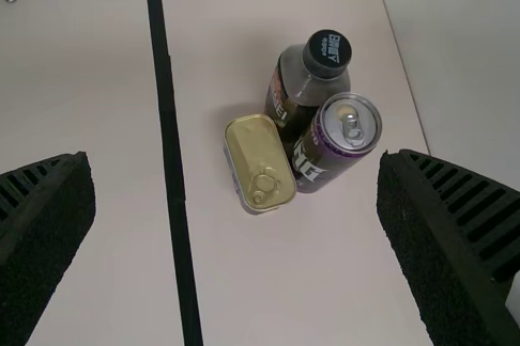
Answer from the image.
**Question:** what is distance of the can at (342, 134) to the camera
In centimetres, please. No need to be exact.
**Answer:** 35 centimetres

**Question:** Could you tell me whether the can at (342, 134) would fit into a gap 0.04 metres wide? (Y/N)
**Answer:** N

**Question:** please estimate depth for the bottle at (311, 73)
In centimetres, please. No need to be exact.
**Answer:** 37 centimetres

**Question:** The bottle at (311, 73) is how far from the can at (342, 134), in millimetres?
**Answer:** 61 millimetres

